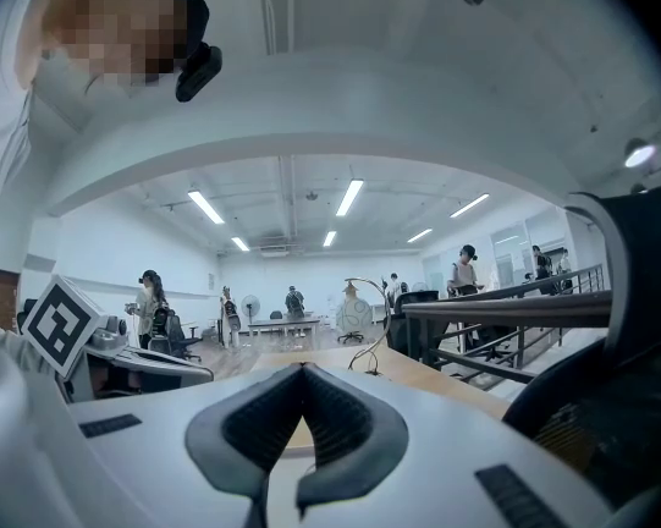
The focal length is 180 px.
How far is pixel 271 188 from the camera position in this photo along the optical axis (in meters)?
3.408

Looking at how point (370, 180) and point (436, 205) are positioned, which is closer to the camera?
point (370, 180)

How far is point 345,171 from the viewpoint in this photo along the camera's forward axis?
3.441 m

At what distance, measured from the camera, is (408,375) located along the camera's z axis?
64.6 centimetres

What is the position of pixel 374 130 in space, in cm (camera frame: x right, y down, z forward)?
(33.5, -96.1, 117.3)

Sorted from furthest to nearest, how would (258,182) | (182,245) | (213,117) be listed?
(182,245)
(258,182)
(213,117)

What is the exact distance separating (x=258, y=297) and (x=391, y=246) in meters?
4.414

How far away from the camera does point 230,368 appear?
258.9 centimetres

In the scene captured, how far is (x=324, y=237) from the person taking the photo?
548.3 centimetres

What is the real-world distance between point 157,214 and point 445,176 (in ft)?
20.312

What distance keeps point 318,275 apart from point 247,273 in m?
2.160

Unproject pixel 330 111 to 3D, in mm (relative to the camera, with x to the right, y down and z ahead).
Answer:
(27, -1088, 1119)

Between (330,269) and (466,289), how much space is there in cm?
393.9

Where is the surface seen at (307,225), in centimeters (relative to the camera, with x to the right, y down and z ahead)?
(-67.4, -114.2, 535.5)

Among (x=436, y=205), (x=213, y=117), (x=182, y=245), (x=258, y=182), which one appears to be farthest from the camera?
(x=436, y=205)

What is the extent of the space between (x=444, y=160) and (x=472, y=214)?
13.756 feet

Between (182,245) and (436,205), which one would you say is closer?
(182,245)

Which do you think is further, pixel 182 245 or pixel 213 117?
pixel 182 245

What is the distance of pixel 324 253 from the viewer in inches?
220.16

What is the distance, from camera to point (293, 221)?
4.906 metres

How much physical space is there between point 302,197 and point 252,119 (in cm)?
306.9

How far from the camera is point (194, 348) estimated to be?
3.516m

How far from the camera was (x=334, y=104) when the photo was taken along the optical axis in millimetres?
1130
